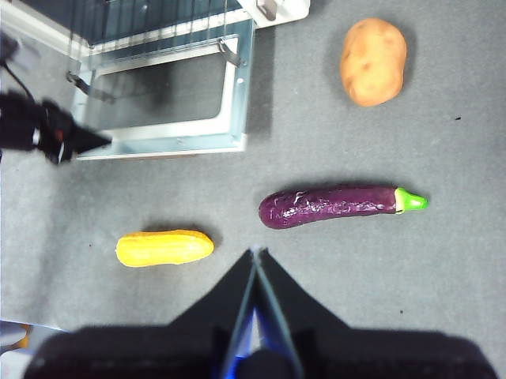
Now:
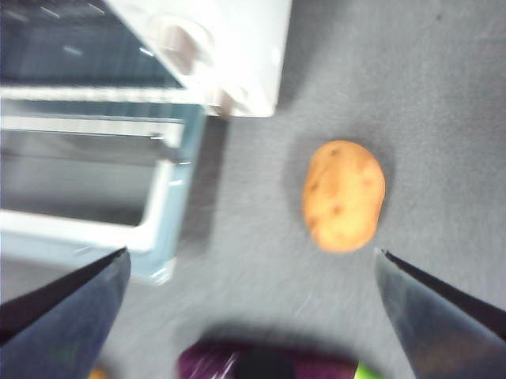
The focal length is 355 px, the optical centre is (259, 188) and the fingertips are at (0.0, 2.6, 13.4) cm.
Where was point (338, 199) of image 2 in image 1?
[366, 58]
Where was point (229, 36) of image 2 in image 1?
out of view
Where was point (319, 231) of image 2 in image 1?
[354, 88]
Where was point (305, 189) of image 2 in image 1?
[341, 62]
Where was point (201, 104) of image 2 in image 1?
[252, 18]
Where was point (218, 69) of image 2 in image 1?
out of view
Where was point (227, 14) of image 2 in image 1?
out of view
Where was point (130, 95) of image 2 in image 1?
[195, 24]
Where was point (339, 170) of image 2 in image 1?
[365, 35]
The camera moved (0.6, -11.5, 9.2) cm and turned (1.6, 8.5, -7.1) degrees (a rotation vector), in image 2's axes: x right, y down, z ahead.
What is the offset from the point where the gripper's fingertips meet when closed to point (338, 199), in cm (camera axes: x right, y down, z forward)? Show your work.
Same point in image 1: (366, 58)
Lens distortion: small
With the camera's turn undone = (366, 58) rotated by (-1.6, -8.5, 7.1) degrees = (324, 84)
Parallax in y = 84 − 199 = -115 px
Pixels from centre = 84 − 188 = -104 px
Depth = (focal length × move down − pixels from centre × move ahead) / parallax = (355 × (-11.5) − (-104) × 9.2) / (-115) = (-4082.5 − (-956.8)) / (-115) = -3125.7 / (-115) = 27.2 cm
Right of the camera = (x − centre x) × depth / focal length = (338 − 259) × 27.2 / 355 = 6.1 cm
Down from the camera = (y − centre y) × depth / focal length = (199 − 188) × 27.2 / 355 = 0.8 cm
From the fingertips = (right, down, depth) − fingertips = (6.1, 0.8, 27.2) − (0.0, 2.6, 13.4) = (6.1, -1.8, 13.8) cm
Would the fingertips close on that exact spot? no
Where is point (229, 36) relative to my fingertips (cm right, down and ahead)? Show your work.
Same point in image 1: out of view, so can't triangulate
Depth by eye ≈ 21.7 cm
Right of the camera = (x − centre x) × depth / focal length = (229 − 259) × 21.7 / 355 = -1.8 cm
Down from the camera = (y − centre y) × depth / focal length = (36 − 188) × 21.7 / 355 = -9.3 cm
From the fingertips = (right, down, depth) − fingertips = (-1.8, -9.3, 21.7) − (0.0, 2.6, 13.4) = (-1.8, -11.9, 8.3) cm
Would the fingertips close on that exact spot? no
